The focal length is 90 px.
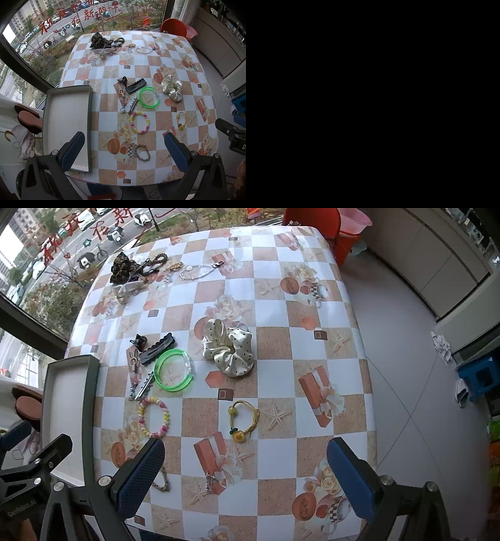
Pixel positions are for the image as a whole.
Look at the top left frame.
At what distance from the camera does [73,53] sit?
16.38 inches

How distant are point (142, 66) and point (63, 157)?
396 mm

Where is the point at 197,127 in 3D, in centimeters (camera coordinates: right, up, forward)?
(29.1, -9.1, 28.7)

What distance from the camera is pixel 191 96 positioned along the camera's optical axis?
0.328 m

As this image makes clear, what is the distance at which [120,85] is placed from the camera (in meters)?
0.347

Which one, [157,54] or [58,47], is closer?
[157,54]

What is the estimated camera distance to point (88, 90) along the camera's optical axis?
0.335m

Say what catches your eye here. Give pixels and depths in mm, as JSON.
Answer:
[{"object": "checkered-cloth desk", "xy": [169, 64], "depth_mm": 376}]

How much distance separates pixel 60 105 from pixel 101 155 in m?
0.253

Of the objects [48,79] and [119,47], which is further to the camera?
[48,79]

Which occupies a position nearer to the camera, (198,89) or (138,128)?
(138,128)

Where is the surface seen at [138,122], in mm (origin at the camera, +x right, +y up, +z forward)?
(48, -57, 306)

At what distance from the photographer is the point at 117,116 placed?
0.314m

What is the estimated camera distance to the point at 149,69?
368 mm

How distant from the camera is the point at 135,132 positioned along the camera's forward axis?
297 mm

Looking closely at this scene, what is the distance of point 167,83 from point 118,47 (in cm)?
30.3

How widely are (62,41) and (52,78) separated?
1.023 m

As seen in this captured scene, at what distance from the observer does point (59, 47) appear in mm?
1276
